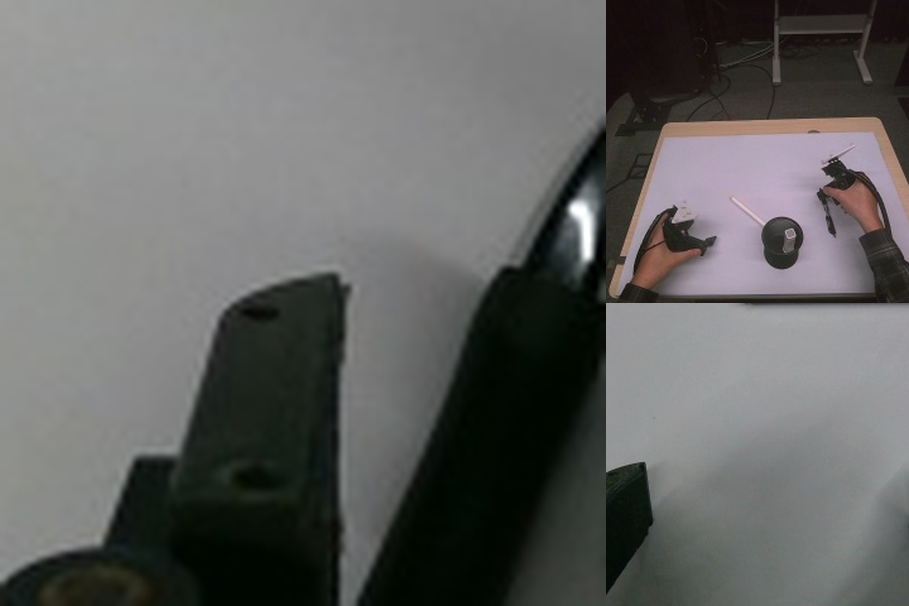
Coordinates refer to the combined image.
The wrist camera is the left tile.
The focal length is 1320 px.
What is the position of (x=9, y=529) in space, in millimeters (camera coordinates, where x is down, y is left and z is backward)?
(22, 28, -129)

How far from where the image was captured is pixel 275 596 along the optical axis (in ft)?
0.236

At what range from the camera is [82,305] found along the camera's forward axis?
12.9 centimetres

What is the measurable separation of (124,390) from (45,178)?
23mm

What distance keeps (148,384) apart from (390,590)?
0.032m

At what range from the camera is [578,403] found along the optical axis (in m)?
0.113

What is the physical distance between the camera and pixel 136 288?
128 millimetres

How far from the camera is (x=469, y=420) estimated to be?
0.368ft

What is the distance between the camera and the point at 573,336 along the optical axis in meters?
0.111

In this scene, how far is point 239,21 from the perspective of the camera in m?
0.128

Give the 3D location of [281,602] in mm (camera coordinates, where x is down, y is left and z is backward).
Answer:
(16, 1, -72)

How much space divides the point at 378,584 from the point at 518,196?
0.038 metres

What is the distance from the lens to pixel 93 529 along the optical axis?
127 millimetres

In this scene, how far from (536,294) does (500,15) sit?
0.029m
